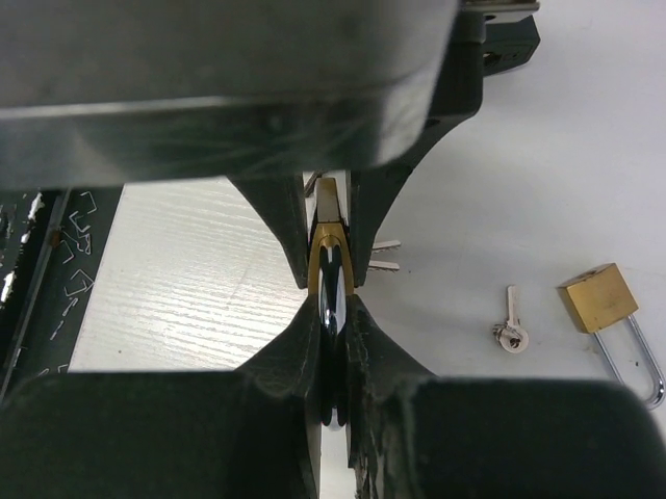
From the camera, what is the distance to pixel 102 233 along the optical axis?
0.242 meters

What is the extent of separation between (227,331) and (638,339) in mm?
212

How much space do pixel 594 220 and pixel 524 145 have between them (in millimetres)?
55

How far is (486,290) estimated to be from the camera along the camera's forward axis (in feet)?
0.700

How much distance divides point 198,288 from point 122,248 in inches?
1.94

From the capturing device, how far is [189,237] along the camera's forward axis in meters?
0.223

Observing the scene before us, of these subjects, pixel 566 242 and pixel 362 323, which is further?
pixel 566 242

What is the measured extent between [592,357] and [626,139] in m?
0.122

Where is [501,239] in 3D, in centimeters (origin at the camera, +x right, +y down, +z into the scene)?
(8.8, -0.8, 21.7)

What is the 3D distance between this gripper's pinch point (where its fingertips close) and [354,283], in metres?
0.020

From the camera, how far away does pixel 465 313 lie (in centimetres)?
21.2

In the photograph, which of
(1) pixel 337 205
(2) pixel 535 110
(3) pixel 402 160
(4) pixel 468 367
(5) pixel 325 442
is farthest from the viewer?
(2) pixel 535 110

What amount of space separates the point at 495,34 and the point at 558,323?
151mm

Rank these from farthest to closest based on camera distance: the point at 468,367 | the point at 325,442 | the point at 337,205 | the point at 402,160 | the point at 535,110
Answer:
the point at 535,110 → the point at 468,367 → the point at 337,205 → the point at 402,160 → the point at 325,442

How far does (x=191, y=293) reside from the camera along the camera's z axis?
21.8cm

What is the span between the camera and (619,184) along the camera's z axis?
22.0 cm

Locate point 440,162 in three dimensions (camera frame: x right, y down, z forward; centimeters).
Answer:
(5.7, -5.1, 22.5)

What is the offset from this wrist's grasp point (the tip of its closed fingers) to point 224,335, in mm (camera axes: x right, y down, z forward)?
(-58, 24, 65)

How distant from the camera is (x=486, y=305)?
0.212m

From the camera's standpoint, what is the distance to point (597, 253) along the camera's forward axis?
21.5 centimetres

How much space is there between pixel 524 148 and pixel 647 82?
0.269 ft

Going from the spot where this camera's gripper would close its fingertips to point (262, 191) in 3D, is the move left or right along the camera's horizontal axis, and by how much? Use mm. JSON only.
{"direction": "left", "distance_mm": 21}

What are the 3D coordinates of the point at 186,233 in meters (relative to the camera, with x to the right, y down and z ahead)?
(-0.082, -0.011, 0.224)

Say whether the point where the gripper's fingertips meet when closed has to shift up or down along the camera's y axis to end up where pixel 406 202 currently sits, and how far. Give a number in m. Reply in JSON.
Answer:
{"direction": "up", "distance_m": 0.047}

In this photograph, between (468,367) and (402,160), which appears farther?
(468,367)

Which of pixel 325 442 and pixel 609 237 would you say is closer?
pixel 325 442

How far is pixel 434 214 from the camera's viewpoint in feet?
0.724
